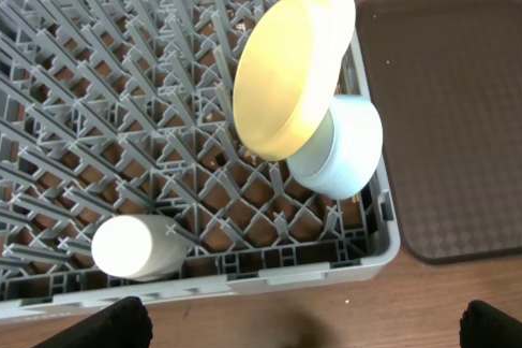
Q: Is the gap between the fingertips and the white cup at <331, 165> smaller than 40 cm?
A: yes
